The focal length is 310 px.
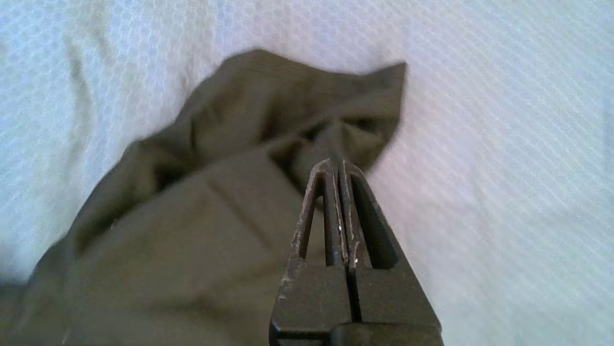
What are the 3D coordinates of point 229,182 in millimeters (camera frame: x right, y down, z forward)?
(-48, 5, 187)

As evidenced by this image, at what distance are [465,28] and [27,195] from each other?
324 millimetres

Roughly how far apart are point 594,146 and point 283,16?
0.24 metres

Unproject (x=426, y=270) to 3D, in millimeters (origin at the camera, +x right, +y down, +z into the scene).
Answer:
(80, 66, 210)

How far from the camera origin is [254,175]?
0.624 feet

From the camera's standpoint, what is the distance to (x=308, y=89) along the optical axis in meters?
0.20

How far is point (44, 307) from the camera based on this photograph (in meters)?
0.19

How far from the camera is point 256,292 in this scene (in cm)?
19.5

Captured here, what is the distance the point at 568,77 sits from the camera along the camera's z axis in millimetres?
226

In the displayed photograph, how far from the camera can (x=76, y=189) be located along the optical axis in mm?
205

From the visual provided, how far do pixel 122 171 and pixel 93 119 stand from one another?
0.05 m

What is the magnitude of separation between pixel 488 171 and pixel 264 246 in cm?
16.2

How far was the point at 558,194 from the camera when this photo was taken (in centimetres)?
21.8

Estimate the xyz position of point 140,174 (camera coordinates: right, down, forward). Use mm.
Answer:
(-103, 0, 188)

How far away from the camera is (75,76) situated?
20.4 centimetres

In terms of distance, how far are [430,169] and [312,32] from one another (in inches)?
5.01

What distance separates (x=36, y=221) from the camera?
0.20 metres

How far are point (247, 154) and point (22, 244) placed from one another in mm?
163
